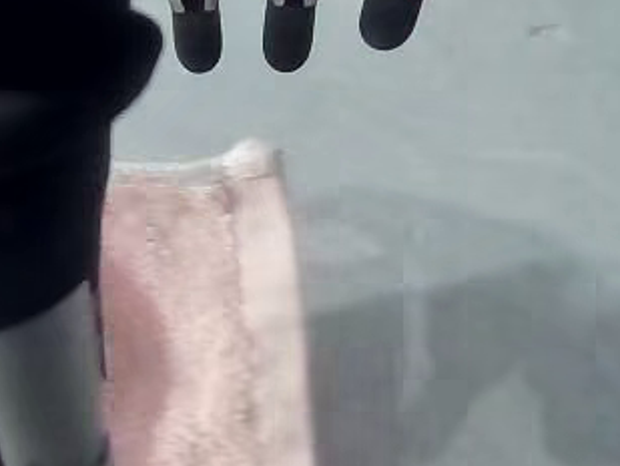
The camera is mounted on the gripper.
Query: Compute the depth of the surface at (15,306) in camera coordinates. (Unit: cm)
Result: About 5.6 cm.
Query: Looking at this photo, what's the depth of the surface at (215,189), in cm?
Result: About 29.4 cm.
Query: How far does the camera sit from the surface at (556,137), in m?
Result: About 0.415 m.
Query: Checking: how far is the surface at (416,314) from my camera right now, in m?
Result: About 0.323 m.
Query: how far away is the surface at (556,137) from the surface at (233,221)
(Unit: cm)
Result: About 23.1 cm.
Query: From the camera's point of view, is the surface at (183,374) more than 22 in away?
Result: No.
